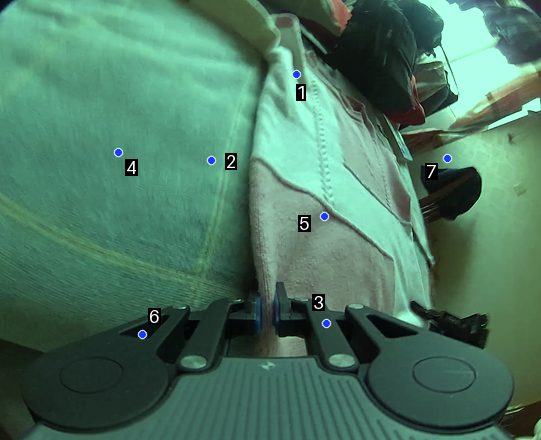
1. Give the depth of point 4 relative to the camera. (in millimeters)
112mm.
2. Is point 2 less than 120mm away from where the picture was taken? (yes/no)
no
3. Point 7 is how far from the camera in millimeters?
1661mm or so.
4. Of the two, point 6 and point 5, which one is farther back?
Farther: point 5
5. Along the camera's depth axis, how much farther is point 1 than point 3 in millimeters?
The gap is 220mm.
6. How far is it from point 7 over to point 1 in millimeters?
Roughly 2029mm.
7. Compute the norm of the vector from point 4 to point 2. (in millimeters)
approx 63mm
